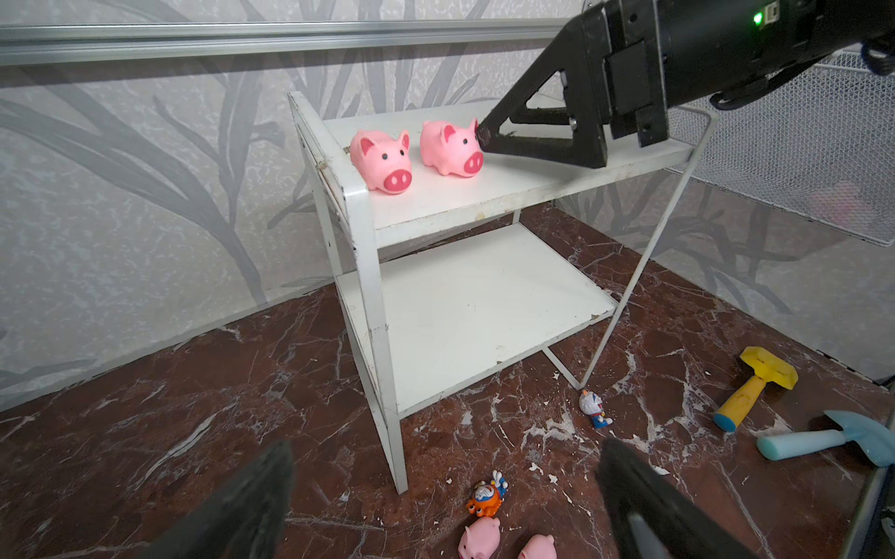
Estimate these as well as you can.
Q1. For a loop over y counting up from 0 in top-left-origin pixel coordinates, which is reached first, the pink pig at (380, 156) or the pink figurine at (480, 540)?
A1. The pink pig

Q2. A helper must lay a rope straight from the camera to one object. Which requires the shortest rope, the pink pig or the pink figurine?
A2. The pink pig

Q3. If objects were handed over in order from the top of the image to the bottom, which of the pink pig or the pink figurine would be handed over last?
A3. The pink figurine

